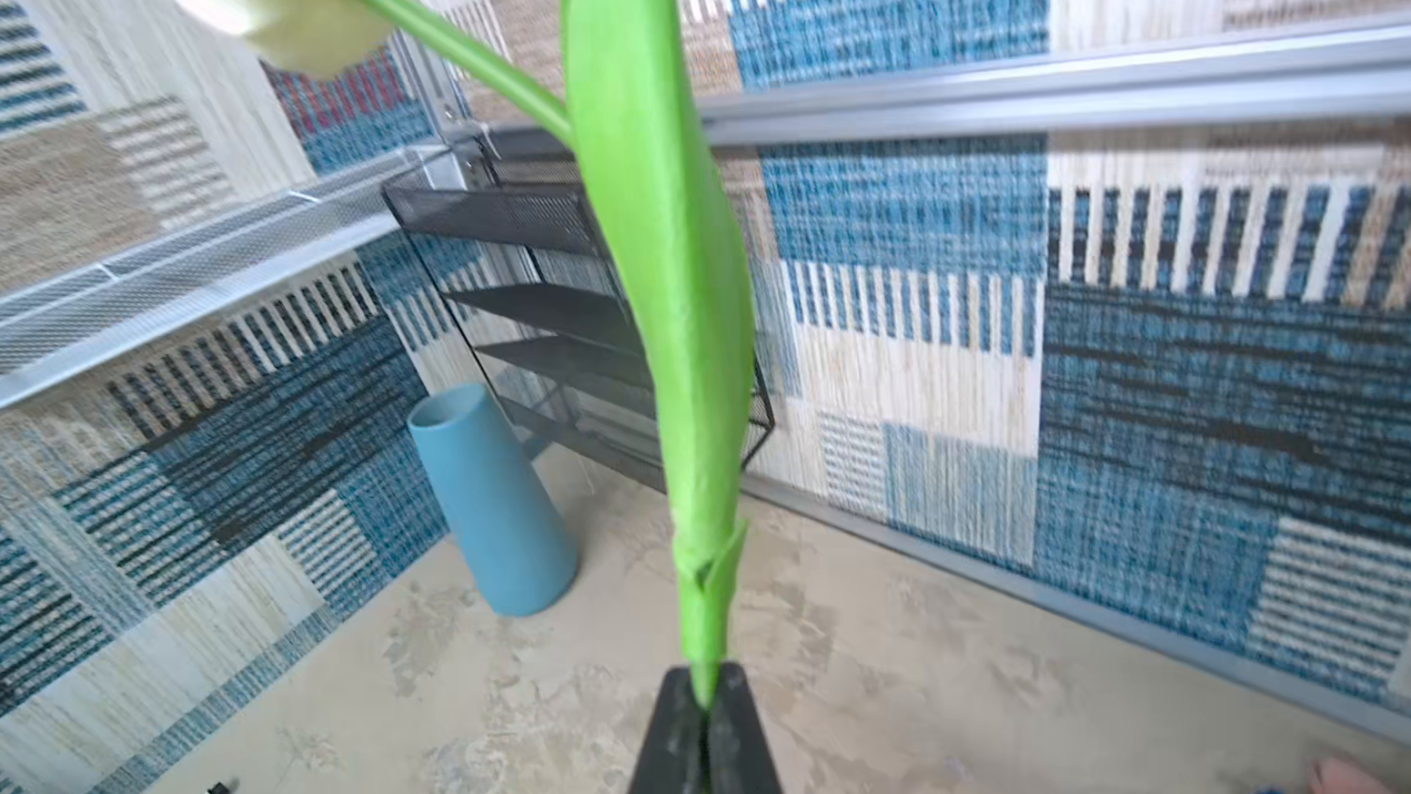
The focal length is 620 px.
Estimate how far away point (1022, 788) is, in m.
0.399
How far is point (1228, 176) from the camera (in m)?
0.325
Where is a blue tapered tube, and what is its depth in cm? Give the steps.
Position in the image: (502, 514)
Edge pixels: (439, 392), (546, 606)
Apparent size = √((546 - 439)² + (606 - 392)²) = 239 px
Physical size ≈ 22.3 cm
Distance from the camera = focal length × physical size / apparent size = 620 × 22.3 / 239 = 57.8 cm
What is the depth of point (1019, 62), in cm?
32.0
